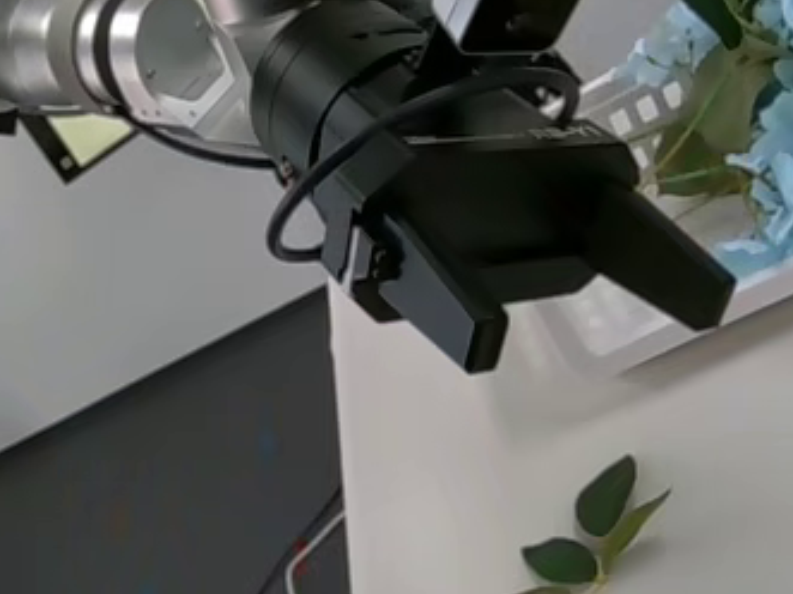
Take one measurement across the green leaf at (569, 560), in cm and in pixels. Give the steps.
Real size ≈ 4.4 cm
Opposite edges: (525, 560), (595, 560)
Apparent size = 595 − 525 = 70 px
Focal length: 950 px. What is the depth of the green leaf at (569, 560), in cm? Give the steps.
Depth = focal length × real size ÷ apparent size = 950 × 4.4 ÷ 70 = 59.7 cm
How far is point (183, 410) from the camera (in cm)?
269.9
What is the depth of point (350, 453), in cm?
79.7
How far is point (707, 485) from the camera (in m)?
0.574
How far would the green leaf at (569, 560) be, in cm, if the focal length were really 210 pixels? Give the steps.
Depth = focal length × real size ÷ apparent size = 210 × 4.4 ÷ 70 = 13.2 cm
